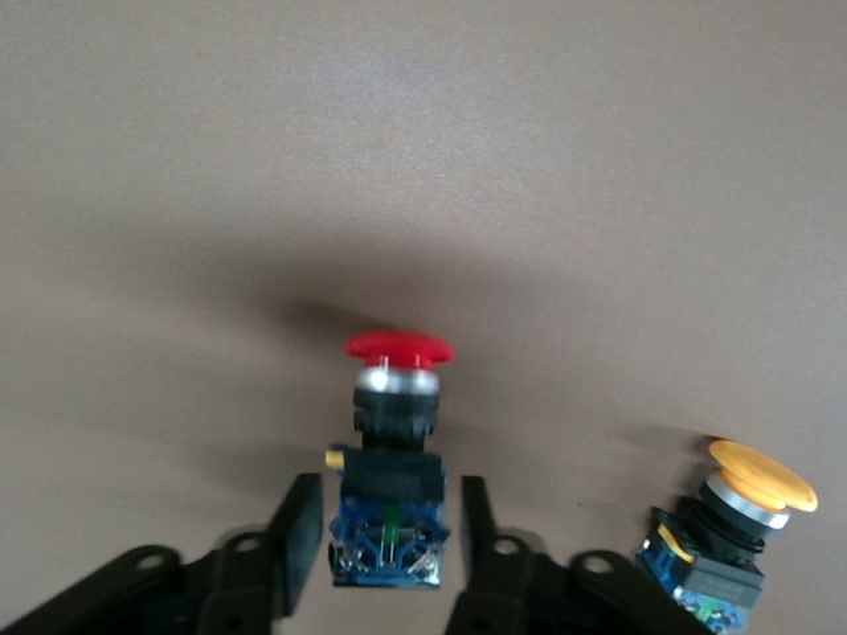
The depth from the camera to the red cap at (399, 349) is 6.4 inches.
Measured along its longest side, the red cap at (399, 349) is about 1.5 inches.
